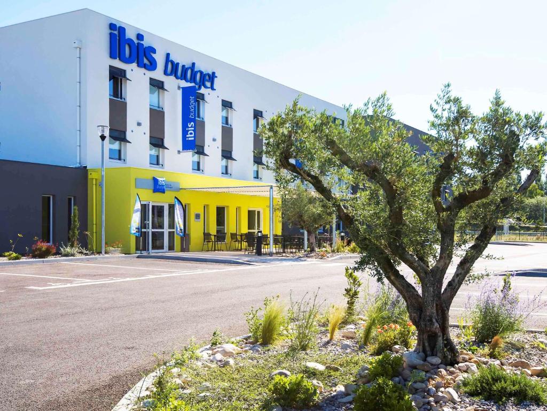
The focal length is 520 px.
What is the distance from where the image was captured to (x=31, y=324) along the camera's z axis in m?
7.98

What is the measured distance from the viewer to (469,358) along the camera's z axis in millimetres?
5336

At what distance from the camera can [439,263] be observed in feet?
16.9

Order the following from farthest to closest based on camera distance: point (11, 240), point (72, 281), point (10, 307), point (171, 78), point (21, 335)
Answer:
point (171, 78) > point (11, 240) > point (72, 281) > point (10, 307) > point (21, 335)

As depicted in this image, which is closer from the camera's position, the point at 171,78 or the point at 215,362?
the point at 215,362

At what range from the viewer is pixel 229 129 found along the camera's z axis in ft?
112

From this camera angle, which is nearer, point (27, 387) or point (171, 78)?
point (27, 387)

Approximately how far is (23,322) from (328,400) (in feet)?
18.9

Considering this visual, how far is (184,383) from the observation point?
475cm

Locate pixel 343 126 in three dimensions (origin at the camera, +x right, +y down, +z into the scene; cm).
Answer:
(70, -79, 522)

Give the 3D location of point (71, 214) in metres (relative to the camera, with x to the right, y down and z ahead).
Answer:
(-9.20, 0.40, 23.86)

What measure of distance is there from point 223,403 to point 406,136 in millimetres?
2892

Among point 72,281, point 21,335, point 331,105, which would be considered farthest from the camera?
point 331,105

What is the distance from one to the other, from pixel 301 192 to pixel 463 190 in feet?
67.9

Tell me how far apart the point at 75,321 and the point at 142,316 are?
106 cm

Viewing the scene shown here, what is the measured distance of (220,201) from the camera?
97.5ft

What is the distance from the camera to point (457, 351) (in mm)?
5156

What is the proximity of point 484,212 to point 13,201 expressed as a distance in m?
20.3

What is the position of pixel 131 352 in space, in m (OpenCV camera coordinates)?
(-1.70, 1.76, 6.26)

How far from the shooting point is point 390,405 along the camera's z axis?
3.74 metres

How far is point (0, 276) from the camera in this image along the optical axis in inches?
588

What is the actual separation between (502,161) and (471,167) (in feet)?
0.90

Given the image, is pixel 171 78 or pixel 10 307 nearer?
pixel 10 307
